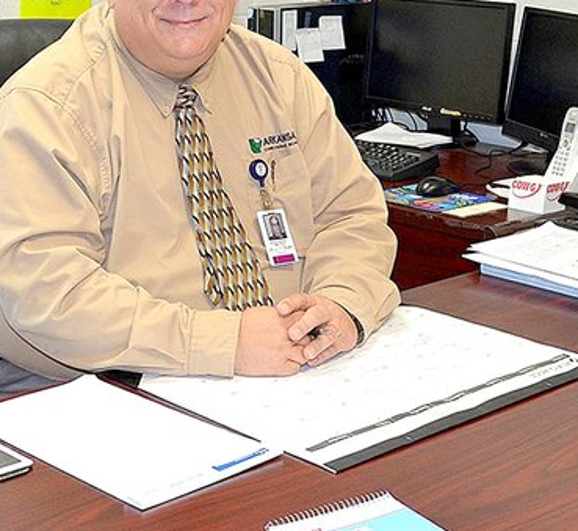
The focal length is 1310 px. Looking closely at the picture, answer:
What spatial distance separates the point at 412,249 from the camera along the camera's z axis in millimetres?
2908

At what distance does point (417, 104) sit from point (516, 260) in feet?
4.59

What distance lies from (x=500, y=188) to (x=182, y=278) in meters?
1.21

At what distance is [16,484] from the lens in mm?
1419

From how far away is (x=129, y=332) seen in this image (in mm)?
1787

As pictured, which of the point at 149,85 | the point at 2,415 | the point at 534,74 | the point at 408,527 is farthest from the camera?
the point at 534,74

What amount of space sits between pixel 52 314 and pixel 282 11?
5.96 feet

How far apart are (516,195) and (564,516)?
59.5 inches

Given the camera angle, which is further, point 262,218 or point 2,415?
point 262,218

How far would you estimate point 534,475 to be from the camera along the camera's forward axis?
145cm

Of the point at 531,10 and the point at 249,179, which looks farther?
the point at 531,10

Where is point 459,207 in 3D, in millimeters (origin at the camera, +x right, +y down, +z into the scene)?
(373, -127, 2853)

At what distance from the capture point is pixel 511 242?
7.32ft

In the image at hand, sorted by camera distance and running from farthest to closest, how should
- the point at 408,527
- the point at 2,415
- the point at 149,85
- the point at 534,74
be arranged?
1. the point at 534,74
2. the point at 149,85
3. the point at 2,415
4. the point at 408,527

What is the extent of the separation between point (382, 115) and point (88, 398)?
7.21ft

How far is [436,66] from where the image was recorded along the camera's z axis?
3433 millimetres

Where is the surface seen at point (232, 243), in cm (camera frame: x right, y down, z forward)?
(-9, -3, 208)

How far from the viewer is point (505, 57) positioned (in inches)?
129

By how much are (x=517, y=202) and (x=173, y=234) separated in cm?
104

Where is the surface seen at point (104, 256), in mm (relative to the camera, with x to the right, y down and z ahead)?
(-275, -14, 1976)

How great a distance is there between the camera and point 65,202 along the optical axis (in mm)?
1888

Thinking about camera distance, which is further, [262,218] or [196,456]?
[262,218]

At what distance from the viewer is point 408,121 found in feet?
12.2
